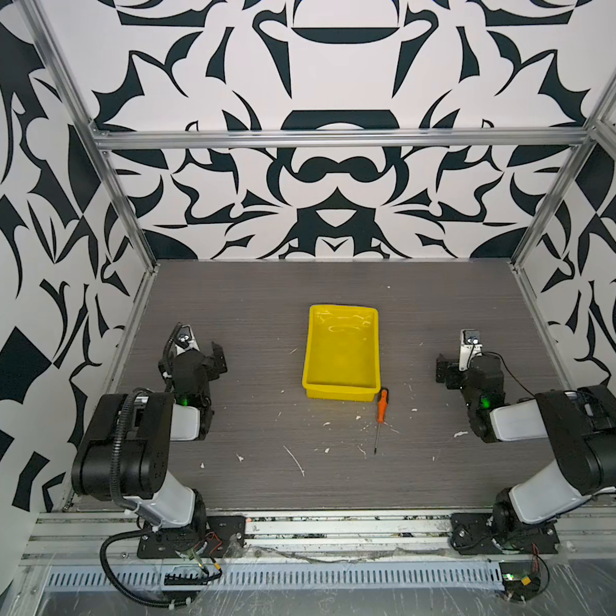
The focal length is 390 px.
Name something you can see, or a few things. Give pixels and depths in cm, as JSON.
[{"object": "yellow plastic bin", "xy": [341, 360], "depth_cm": 101.8}, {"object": "orange handled screwdriver", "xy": [383, 393], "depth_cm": 92.7}]
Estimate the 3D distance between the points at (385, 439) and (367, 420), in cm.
5.8
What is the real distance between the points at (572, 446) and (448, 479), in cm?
40.0
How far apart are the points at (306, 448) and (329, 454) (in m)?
0.053
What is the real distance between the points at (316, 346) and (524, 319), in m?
0.614
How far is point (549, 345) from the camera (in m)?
1.100
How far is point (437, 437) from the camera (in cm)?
88.1
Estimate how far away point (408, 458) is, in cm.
85.3
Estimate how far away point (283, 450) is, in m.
0.865
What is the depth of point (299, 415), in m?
0.916
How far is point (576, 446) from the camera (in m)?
0.472
